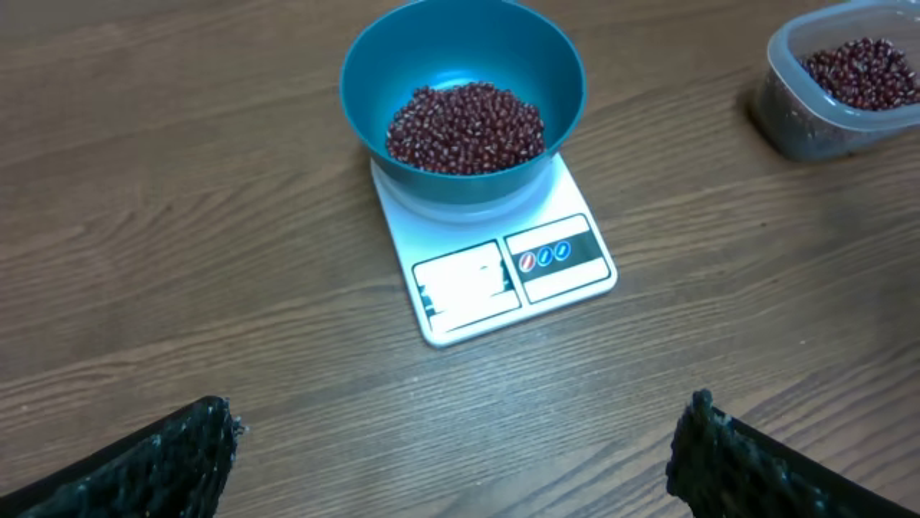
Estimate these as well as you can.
The left-right offset of the bowl at (562, 72) with respect to the end effector is 0.074m to the right.
The scale at (498, 274) lies to the gripper's right.
Along the tool axis, the scale at (498, 274) sits beyond the tool tip by 0.237m.
